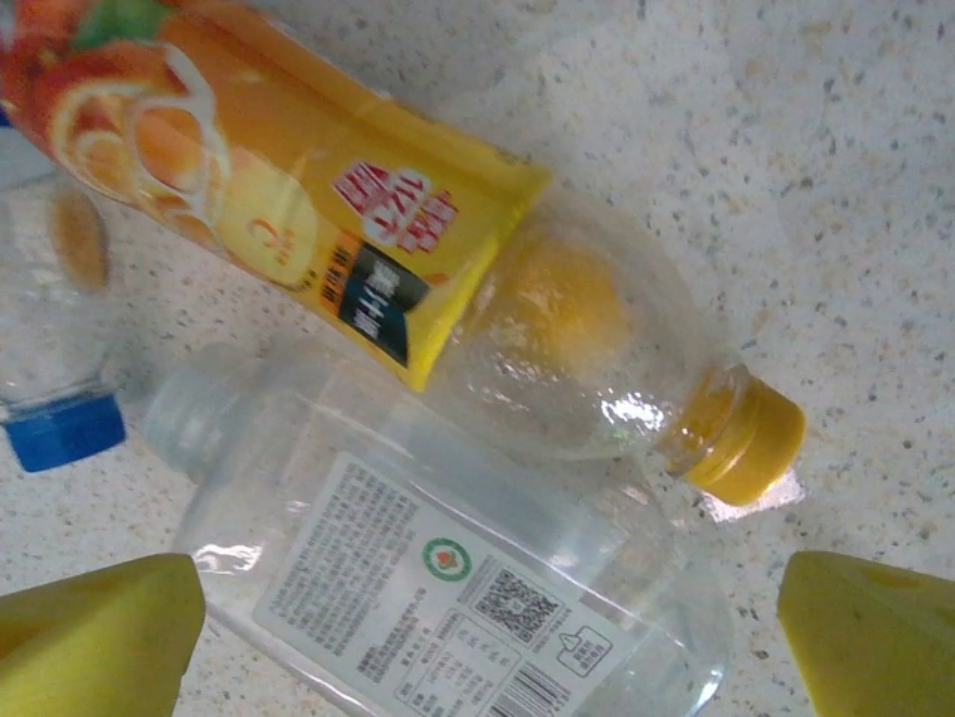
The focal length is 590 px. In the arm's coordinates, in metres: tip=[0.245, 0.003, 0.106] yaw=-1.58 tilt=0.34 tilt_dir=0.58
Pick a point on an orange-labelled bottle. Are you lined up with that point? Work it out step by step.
Orange-labelled bottle: at (360, 241)
Going straight down, the gripper lands at: (531, 460)
Gap right in the image ≈ -0.034 m
Gap up in the image ≈ 0.055 m
Image right, in the arm's axes = (cos(yaw), sin(yaw)) = (cos(-1.58), sin(-1.58)) = (-0.009, -1.000)
Image up, in the arm's axes = (-sin(yaw), cos(yaw)) = (1.000, -0.009)
Move = gap right × image right + gap up × image up = -0.034 × (-0.009, -1.000) + 0.055 × (1.000, -0.009) = (0.055, 0.034) m
Goal = tip + move = (0.245, 0.003) + (0.055, 0.034) = (0.300, 0.037) m
Distance to move = √(0.055² + 0.034²) = 0.065 m
Lined up (within 0.02 m)? 0.065 ≥ 0.02, so no
